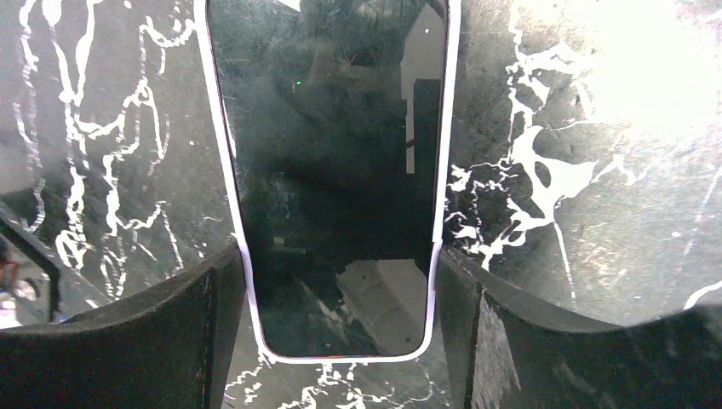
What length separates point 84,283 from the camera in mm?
280

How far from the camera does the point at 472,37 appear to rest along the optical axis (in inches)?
4.80

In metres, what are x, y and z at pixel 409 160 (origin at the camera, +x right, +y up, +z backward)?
(0.016, 0.016, -0.126)

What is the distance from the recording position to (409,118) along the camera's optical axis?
120mm

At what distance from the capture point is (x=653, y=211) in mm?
118

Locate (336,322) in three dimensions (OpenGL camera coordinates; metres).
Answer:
(-0.010, -0.046, -0.149)

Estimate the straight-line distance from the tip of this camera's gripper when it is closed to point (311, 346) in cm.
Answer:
4.2

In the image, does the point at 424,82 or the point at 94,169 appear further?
the point at 94,169

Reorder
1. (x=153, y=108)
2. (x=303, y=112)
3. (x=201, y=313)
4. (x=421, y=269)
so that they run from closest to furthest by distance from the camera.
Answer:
(x=201, y=313)
(x=303, y=112)
(x=421, y=269)
(x=153, y=108)

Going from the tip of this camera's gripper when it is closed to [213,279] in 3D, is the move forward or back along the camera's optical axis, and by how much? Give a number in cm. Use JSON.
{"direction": "back", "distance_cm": 4.3}

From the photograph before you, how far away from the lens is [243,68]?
11.4 cm

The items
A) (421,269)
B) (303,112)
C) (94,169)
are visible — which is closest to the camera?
(303,112)

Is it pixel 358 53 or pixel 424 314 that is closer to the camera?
pixel 358 53

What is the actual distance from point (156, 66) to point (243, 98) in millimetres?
96

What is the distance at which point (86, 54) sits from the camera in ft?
0.647

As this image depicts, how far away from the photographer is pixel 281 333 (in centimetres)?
15.1

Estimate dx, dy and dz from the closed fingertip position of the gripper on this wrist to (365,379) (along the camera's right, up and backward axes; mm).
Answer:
(10, -72, -44)

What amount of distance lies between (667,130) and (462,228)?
70 millimetres

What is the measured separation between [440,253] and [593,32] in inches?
3.31

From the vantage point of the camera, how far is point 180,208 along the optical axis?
20.7cm

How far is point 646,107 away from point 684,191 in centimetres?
2.9

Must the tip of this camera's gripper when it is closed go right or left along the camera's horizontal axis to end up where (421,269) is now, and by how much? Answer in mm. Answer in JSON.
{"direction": "right", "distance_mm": 31}

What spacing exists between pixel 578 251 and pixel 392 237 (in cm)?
6.7

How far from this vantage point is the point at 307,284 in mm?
143

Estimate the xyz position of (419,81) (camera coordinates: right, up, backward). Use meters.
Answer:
(0.018, 0.040, -0.116)

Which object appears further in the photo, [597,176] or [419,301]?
[419,301]

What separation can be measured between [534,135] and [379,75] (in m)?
0.056
